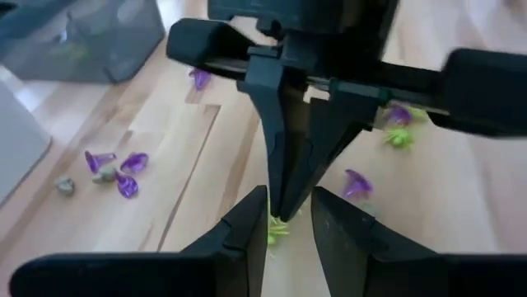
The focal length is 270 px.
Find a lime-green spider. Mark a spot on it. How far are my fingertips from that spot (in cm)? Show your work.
Where the fingertips would meet: at (290, 197), depth ≈ 11.0 cm
Lime-green spider: at (399, 139), depth ≈ 22.1 cm
Forward = object depth − fingertip depth = 22.1 − 11.0 = 11.1 cm
Right of the fingertips ≈ 10.1 cm
Down from the fingertips ≈ -2.9 cm
Total distance = √(forward² + right² + down²) = √(11.1² + 10.1² + (-2.9)²) = 15.3 cm
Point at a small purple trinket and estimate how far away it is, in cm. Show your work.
Position in the image: (134, 164)
Edges: (126, 173), (144, 152)
Size in pixels = √((144 − 126)² + (173 − 152)²) = 28 px
Physical size ≈ 2.4 cm
Distance = focal length × physical size / size in pixels = 270 × 2.4 / 28 = 23.1 cm
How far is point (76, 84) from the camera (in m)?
0.322
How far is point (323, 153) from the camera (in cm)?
13.7
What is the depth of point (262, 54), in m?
0.140
